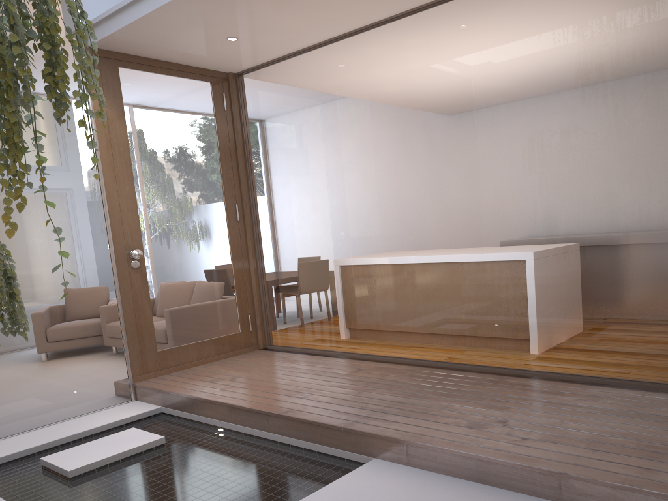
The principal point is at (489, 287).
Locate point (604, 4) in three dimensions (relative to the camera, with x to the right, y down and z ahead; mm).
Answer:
(601, -1540, 2980)

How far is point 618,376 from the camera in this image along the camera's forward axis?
3231 millimetres

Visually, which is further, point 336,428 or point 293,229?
point 293,229

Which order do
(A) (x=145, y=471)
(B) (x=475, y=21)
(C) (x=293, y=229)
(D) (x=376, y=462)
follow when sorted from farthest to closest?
(C) (x=293, y=229) > (B) (x=475, y=21) > (A) (x=145, y=471) > (D) (x=376, y=462)

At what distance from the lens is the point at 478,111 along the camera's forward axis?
351 centimetres

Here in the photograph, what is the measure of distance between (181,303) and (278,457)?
2146 millimetres

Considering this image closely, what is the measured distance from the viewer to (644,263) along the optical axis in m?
3.05

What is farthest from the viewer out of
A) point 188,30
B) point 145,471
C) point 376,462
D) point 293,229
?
point 293,229

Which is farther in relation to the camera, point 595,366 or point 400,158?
point 400,158

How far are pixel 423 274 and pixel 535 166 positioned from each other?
1.16 m

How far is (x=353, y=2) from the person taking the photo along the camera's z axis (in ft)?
11.5

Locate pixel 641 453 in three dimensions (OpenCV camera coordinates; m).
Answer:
(0.66, 0.70, 2.30)

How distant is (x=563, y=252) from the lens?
3.31 meters

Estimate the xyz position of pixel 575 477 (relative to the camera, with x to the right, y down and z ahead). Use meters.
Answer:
(0.36, 0.75, 2.16)

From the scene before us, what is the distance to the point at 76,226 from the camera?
3861 mm

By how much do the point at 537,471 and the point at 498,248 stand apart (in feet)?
5.45

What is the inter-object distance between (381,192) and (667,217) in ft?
6.90

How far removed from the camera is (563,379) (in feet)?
11.2

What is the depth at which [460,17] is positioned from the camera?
11.4 ft

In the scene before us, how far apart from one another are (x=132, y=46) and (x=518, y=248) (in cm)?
320

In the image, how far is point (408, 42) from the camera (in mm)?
3735

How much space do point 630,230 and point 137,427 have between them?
3457 millimetres
